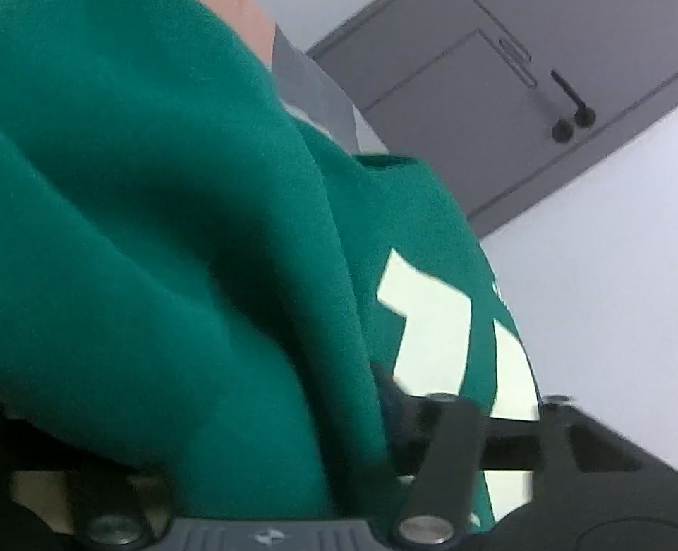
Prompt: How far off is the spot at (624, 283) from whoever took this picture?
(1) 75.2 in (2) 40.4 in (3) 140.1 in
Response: (2) 40.4 in

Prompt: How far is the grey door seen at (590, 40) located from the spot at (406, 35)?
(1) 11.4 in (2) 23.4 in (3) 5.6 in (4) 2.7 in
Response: (2) 23.4 in

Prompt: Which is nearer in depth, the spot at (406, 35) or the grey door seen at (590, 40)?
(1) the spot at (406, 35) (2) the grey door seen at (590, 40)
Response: (2) the grey door seen at (590, 40)

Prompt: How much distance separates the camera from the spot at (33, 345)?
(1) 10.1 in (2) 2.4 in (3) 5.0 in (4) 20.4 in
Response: (2) 2.4 in

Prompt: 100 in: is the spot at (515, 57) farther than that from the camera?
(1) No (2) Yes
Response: (1) No

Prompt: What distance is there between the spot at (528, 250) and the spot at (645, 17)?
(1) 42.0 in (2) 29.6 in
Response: (2) 29.6 in

